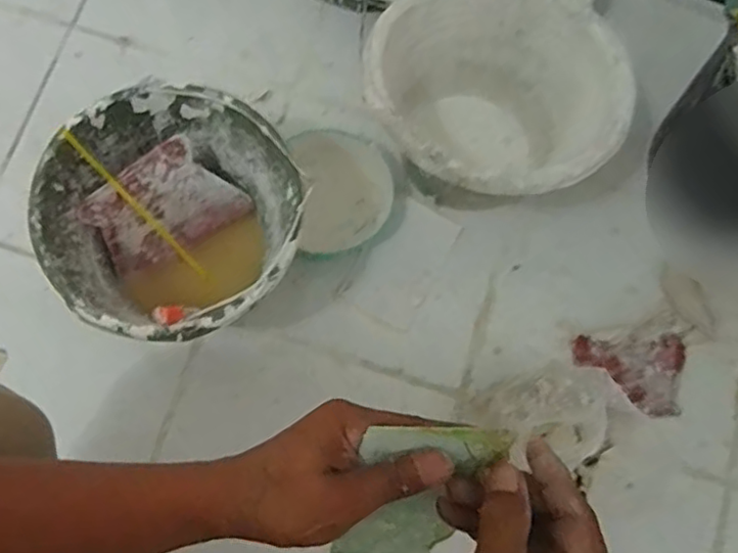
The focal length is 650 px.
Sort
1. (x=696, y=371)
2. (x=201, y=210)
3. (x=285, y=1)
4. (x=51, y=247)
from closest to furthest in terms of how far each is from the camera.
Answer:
(x=51, y=247), (x=201, y=210), (x=696, y=371), (x=285, y=1)

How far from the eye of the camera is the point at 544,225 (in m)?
0.829

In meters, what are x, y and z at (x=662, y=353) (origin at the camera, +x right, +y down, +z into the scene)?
(0.337, 0.091, 0.787)

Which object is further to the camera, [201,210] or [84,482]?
[201,210]

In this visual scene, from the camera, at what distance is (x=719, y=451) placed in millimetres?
765

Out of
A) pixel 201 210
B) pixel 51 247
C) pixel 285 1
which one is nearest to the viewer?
pixel 51 247

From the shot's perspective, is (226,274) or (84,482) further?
(226,274)

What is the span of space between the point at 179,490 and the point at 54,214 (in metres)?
0.370

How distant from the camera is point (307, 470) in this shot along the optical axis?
34.8 cm

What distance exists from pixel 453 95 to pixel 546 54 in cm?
11.6

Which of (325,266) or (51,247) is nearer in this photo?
(51,247)

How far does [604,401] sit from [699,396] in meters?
0.231

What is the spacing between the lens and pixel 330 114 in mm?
844

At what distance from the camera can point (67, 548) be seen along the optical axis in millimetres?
333

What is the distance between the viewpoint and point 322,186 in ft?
2.602

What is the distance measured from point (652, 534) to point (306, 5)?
76.6cm

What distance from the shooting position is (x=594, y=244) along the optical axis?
2.703ft

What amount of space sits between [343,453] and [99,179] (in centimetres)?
46.3

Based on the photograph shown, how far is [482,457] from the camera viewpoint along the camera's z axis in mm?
364

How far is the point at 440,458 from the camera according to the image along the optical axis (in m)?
0.354

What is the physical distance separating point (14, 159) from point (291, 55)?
378 mm

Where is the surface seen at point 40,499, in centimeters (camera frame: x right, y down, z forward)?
(-17.8, 12.1, 32.7)

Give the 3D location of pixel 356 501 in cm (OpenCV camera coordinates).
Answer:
(-0.7, 12.4, 34.9)
